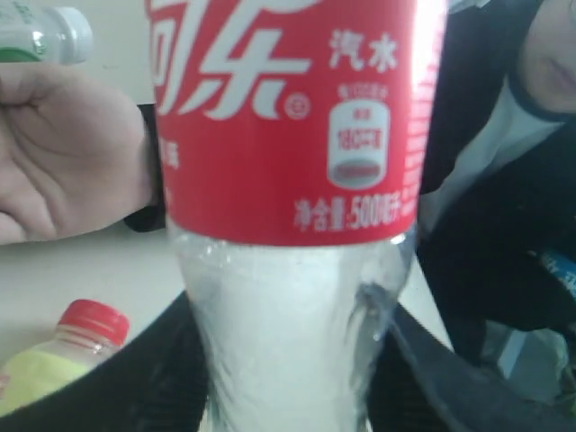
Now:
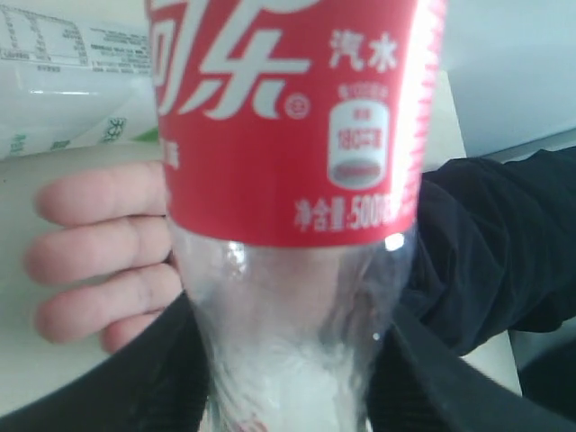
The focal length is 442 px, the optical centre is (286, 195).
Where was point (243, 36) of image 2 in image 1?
moved
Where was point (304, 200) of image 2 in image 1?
moved
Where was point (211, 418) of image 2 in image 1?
moved
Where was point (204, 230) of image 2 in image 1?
moved
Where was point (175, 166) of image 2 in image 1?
moved
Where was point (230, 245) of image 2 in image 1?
moved
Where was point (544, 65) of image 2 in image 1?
out of view
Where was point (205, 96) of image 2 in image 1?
moved
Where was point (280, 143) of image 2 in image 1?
moved
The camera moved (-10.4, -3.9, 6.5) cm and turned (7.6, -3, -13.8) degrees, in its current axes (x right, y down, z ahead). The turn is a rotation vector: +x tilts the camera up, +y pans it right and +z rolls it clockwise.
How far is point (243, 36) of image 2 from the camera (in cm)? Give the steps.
In image 1: it moved, so can't triangulate
Depth ~ 6.1 cm
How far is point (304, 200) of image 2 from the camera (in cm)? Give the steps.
In image 1: it moved, so can't triangulate
Depth ~ 6.5 cm
